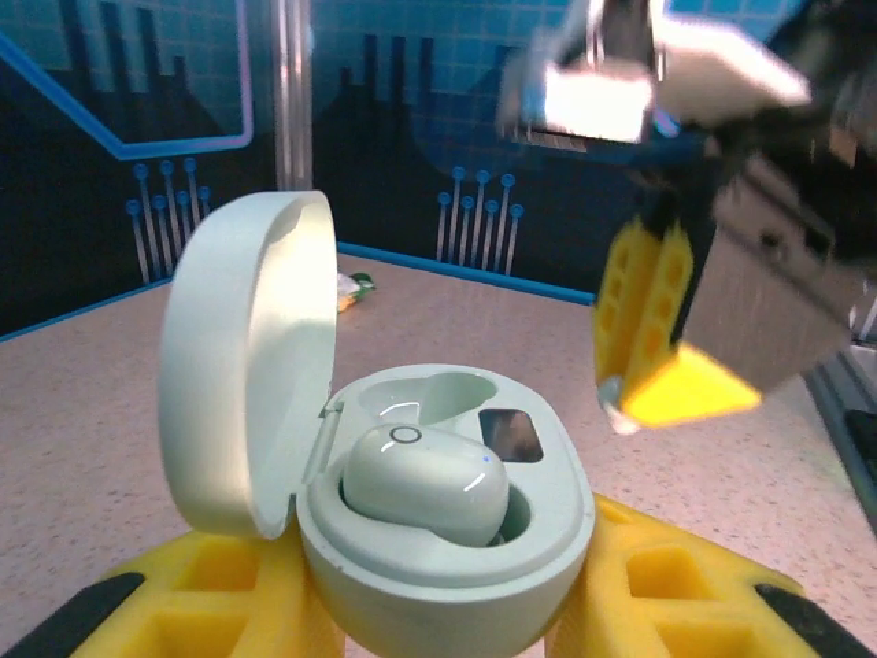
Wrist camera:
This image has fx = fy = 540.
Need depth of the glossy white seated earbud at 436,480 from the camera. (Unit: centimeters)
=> Roughly 6.2cm.
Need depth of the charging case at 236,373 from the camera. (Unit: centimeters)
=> Roughly 4.8cm.
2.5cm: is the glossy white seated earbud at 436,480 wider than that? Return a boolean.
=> False
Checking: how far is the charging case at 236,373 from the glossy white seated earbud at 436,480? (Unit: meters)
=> It comes to 0.026m.
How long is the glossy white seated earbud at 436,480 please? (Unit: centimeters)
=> I'd put the glossy white seated earbud at 436,480 at 2.0cm.
